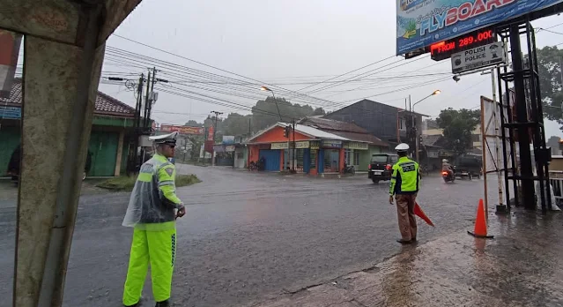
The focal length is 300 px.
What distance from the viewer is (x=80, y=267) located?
12.6 feet

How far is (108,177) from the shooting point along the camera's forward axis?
17875 millimetres

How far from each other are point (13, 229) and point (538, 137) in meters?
12.8

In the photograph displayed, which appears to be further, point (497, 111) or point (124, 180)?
point (124, 180)

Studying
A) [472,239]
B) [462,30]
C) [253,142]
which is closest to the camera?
[472,239]

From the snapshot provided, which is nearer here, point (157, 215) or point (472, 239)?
point (157, 215)

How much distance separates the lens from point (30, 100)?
1.47 m

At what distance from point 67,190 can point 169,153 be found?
5.32ft

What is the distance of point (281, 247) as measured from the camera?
4.89 metres

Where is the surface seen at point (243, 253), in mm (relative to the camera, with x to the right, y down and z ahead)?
(-571, 1506, 4547)

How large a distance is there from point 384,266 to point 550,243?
328 centimetres

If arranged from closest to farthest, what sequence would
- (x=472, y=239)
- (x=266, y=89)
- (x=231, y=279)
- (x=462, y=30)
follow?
(x=231, y=279) < (x=472, y=239) < (x=462, y=30) < (x=266, y=89)

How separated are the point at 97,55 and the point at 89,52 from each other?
1.8 inches

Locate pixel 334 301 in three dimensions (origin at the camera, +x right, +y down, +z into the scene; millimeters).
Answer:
(513, 1433, 2932)

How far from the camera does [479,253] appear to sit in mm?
4480

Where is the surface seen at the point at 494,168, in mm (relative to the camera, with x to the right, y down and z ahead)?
(5767, 417, 8164)

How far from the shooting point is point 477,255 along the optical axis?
440 centimetres

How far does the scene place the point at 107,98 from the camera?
20.4 meters

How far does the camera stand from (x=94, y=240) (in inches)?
202

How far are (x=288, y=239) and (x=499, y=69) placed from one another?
26.2ft

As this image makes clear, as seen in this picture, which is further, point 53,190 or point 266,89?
point 266,89

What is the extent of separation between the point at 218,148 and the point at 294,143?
19.8m

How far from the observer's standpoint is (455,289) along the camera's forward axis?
10.6 feet
